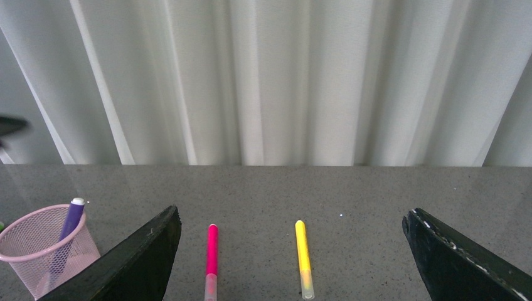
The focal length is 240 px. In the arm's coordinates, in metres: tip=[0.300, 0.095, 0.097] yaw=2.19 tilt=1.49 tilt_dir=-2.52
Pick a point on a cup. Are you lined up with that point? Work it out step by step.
Cup: pixel (37, 258)
Where the gripper would land if lowered straight down: below the image
Gap right in the image ≈ -0.250 m
Gap up in the image ≈ 0.068 m
Image right, in the arm's axes = (cos(yaw), sin(yaw)) = (cos(2.19), sin(2.19)) = (-0.580, 0.814)
Image up, in the arm's axes = (-sin(yaw), cos(yaw)) = (-0.814, -0.580)
Move = gap right × image right + gap up × image up = -0.250 × (-0.580, 0.814) + 0.068 × (-0.814, -0.580) = (0.090, -0.243) m
Target = tip + move = (0.300, 0.095) + (0.090, -0.243) = (0.390, -0.148) m
Distance to move = √(0.090² + (-0.243)²) = 0.259 m
Lined up (within 0.02 m)? 0.259 ≥ 0.02, so no
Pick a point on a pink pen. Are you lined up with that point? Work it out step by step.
Pink pen: pixel (211, 251)
Where the gripper would land if lowered straight down: below the image
Gap right in the image ≈ -0.100 m
Gap up in the image ≈ 0.144 m
Image right, in the arm's axes = (cos(yaw), sin(yaw)) = (cos(2.19), sin(2.19)) = (-0.580, 0.814)
Image up, in the arm's axes = (-sin(yaw), cos(yaw)) = (-0.814, -0.580)
Move = gap right × image right + gap up × image up = -0.100 × (-0.580, 0.814) + 0.144 × (-0.814, -0.580) = (-0.059, -0.165) m
Target = tip + move = (0.300, 0.095) + (-0.059, -0.165) = (0.241, -0.070) m
Distance to move = √((-0.059)² + (-0.165)²) = 0.175 m
Lined up (within 0.02 m)? 0.175 ≥ 0.02, so no
